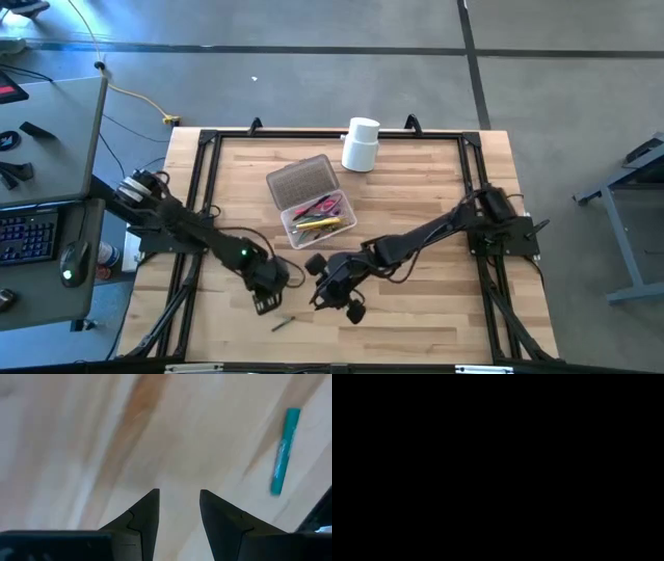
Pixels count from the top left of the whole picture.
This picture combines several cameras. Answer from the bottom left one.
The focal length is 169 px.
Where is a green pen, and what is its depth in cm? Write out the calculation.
Location: (285, 451)
Opposite edges: (274, 495), (293, 408)
Apparent size = sqrt((293 - 274)**2 + (495 - 408)**2) = 89 px
Physical size ~ 7.5 cm
Depth = focal length * physical size / apparent size = 169 * 7.5 / 89 = 14.2 cm
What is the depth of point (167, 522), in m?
0.125
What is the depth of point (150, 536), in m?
0.075
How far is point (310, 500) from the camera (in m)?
0.176
